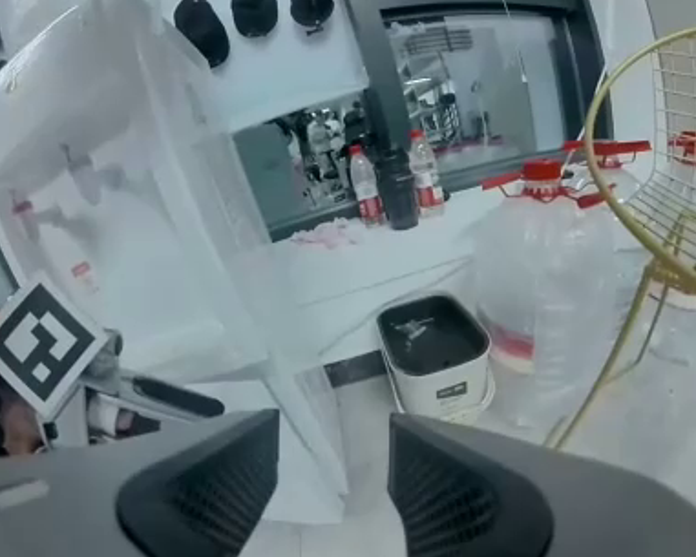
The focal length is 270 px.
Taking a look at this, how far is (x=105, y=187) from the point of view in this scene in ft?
0.791

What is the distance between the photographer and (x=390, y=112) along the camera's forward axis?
74.1 cm

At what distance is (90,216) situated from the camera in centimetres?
25.0

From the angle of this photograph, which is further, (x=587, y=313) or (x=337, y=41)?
(x=337, y=41)

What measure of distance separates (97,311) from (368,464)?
0.590 meters

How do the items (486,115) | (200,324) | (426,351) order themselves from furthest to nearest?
1. (486,115)
2. (426,351)
3. (200,324)

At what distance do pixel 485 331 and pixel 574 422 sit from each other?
230 millimetres

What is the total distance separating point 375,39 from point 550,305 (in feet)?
2.682

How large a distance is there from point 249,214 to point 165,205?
183 mm

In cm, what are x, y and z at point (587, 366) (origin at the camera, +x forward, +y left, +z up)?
(42.1, -45.2, -16.3)

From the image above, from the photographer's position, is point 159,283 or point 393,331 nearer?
point 159,283

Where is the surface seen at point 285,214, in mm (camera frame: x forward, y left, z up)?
(966, 222, 230)

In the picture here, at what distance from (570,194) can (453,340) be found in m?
0.389

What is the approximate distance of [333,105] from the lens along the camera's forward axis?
838mm

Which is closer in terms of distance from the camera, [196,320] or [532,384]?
[196,320]

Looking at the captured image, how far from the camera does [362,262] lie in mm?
664

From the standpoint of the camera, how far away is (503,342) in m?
0.483

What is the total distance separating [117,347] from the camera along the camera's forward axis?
18.6cm

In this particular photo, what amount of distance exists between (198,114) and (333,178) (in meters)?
0.662

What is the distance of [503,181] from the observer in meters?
0.500

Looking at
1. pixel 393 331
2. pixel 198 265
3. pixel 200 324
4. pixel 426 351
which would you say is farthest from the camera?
pixel 393 331

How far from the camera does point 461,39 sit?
2.665 ft

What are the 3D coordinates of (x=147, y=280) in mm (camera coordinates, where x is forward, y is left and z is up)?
(290, 242, -2)
